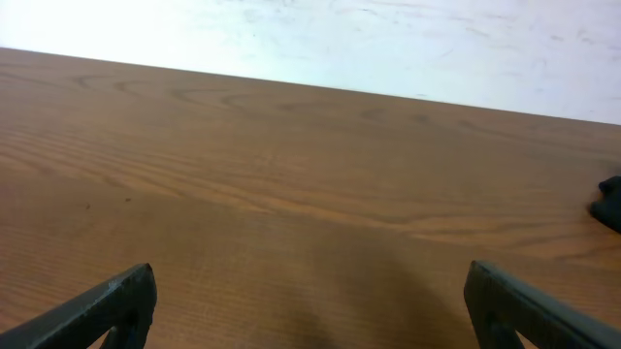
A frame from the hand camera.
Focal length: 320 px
TCP approach offset of the black fabric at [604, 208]: 24 cm
L/R of the black fabric w.r.t. gripper: right
